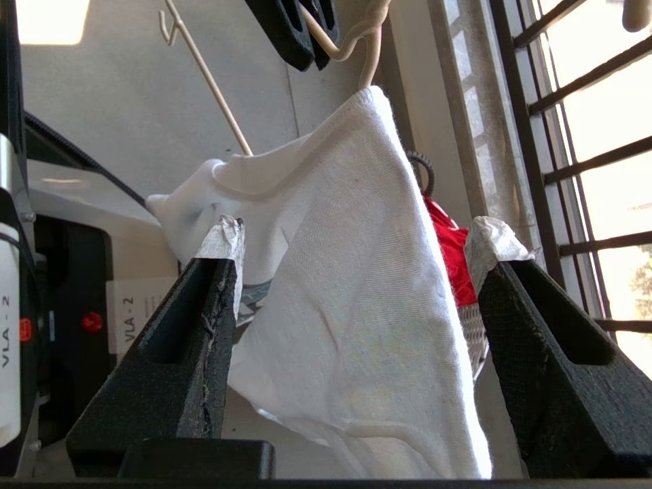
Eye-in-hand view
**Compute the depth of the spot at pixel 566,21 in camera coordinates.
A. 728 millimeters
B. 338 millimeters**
A

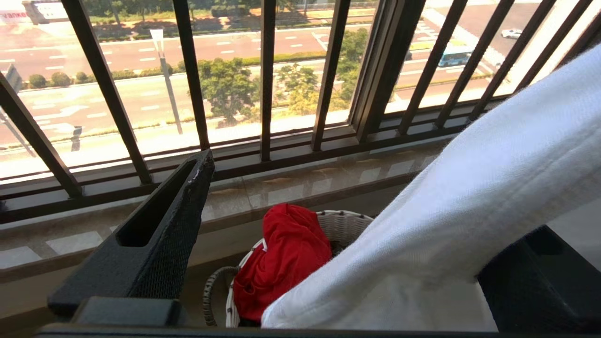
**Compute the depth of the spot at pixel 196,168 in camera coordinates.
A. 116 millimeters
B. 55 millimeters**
A

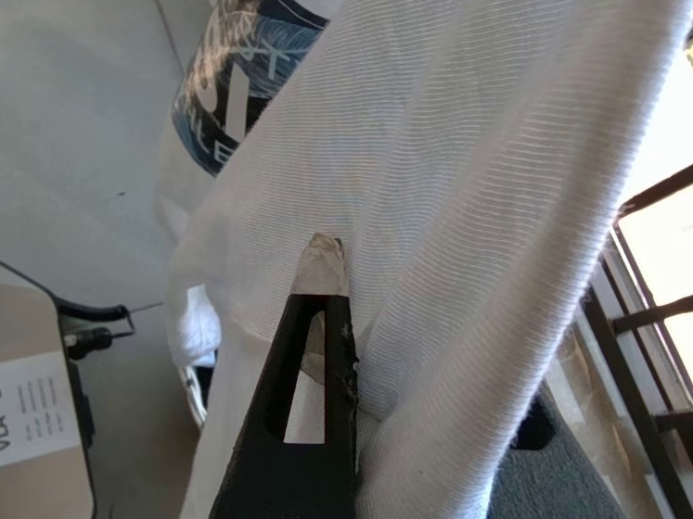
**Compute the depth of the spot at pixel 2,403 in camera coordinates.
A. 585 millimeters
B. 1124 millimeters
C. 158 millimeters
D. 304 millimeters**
A

